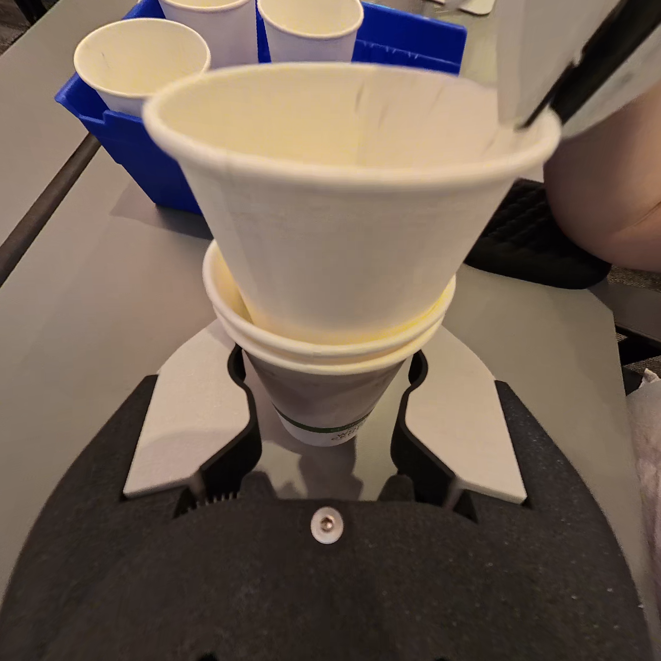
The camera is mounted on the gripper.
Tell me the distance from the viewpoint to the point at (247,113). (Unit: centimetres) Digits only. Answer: 8.5
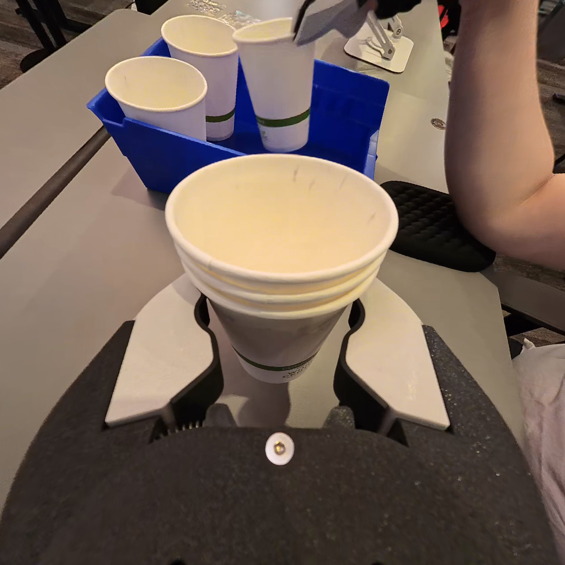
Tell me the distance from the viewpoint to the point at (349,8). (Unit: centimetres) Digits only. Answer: 19.2
